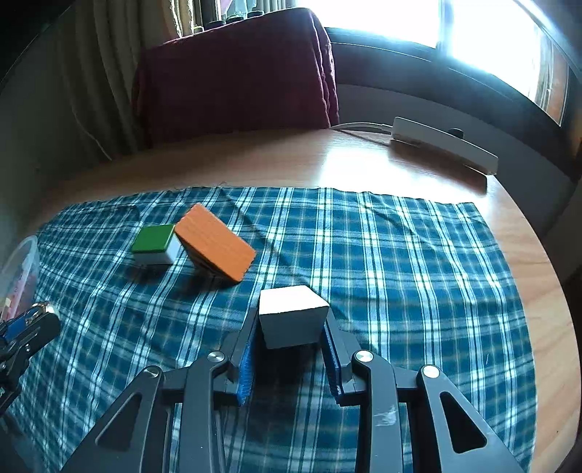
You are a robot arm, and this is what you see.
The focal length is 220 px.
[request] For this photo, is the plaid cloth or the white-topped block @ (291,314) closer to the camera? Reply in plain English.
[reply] Looks like the white-topped block.
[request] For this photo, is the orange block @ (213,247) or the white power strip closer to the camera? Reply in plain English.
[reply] Looks like the orange block.
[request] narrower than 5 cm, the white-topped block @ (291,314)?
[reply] Yes.
